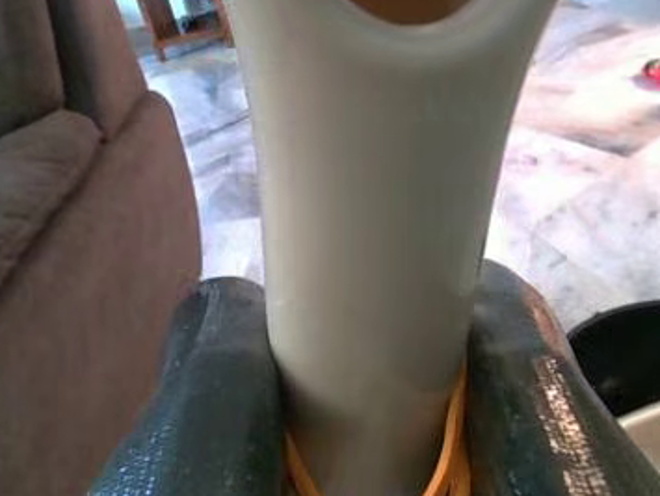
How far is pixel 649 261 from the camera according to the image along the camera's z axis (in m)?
1.347

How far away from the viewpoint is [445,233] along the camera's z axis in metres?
0.066

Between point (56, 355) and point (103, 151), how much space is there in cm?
31.5

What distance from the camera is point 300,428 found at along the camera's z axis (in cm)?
7.7

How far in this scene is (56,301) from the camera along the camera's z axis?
2.999 ft

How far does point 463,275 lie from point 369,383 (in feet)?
0.045

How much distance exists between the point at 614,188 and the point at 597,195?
0.039 metres

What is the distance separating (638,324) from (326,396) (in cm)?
86.7

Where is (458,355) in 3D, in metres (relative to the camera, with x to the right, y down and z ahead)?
(0.013, 0.011, 0.076)

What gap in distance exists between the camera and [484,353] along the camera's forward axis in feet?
0.254

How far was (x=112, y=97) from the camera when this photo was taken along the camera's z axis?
3.663ft

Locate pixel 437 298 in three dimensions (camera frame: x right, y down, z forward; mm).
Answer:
(10, 5, 70)

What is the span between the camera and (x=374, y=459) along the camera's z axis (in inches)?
3.06

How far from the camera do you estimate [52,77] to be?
1.021 meters

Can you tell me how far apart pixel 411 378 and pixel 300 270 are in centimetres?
1.6

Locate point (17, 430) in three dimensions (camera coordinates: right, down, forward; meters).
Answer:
(-0.360, 0.210, 0.856)

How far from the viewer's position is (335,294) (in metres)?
0.068
